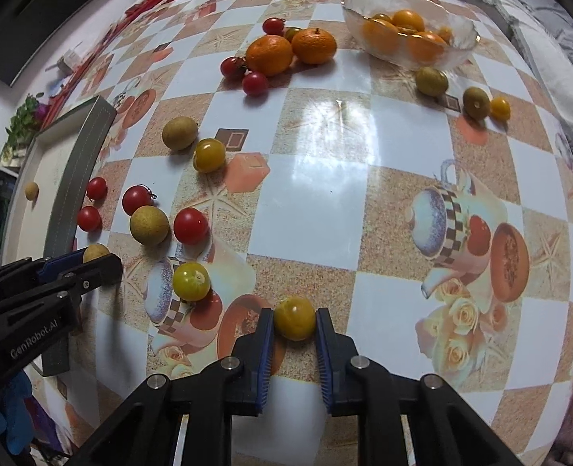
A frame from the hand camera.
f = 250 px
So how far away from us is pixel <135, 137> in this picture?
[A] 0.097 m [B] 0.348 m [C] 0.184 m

C

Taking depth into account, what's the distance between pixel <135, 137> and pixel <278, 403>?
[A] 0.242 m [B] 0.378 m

A

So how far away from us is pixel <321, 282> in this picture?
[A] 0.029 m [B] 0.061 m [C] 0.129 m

C

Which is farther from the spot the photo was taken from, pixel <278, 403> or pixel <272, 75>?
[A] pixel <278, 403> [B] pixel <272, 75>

B

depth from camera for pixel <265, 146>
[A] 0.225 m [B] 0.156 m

B

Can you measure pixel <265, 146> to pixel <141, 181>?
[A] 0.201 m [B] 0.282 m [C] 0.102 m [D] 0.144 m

C

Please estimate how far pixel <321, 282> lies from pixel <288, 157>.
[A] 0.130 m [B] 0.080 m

B

